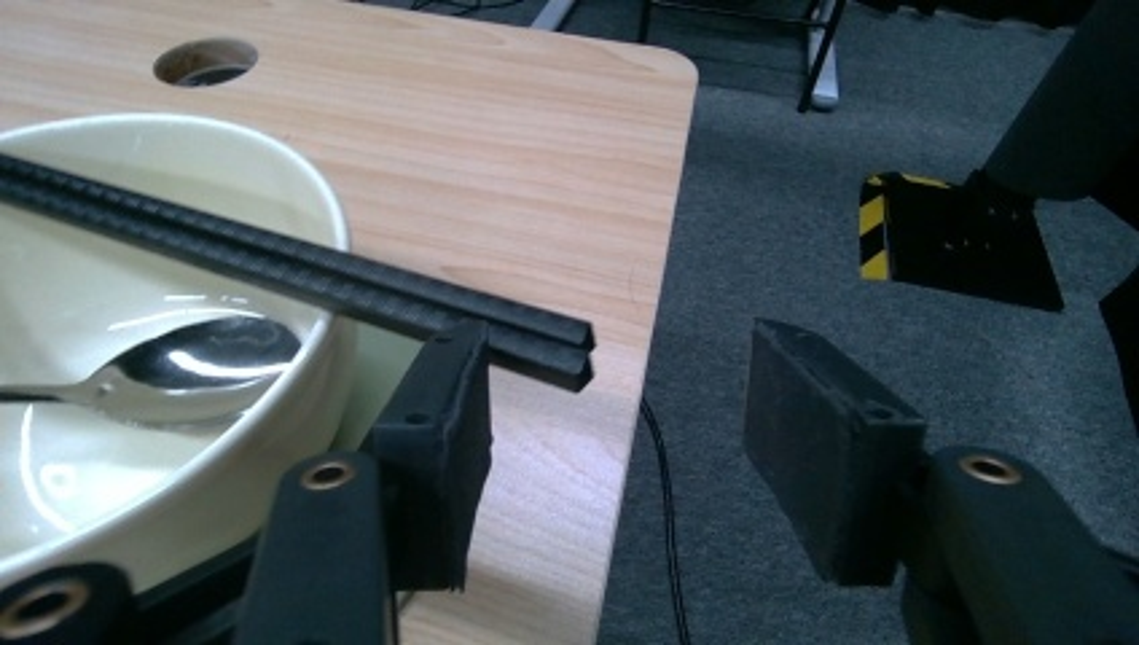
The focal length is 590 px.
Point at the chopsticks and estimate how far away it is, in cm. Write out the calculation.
Pixel: (294, 275)
Edge pixels: (286, 293), (303, 242)
Size in pixels = sqrt((303 - 286)^2 + (293 - 242)^2) = 54 px
Real size: about 1.1 cm
Distance from the camera = focal length * real size / size in pixels = 590 * 1.1 / 54 = 12.0 cm
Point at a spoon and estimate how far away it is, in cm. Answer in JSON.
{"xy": [173, 369], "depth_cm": 14.9}
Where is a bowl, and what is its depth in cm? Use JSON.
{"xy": [288, 189], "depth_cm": 14.8}
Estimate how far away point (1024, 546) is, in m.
0.05
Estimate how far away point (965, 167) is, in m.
1.34
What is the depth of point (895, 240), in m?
1.16
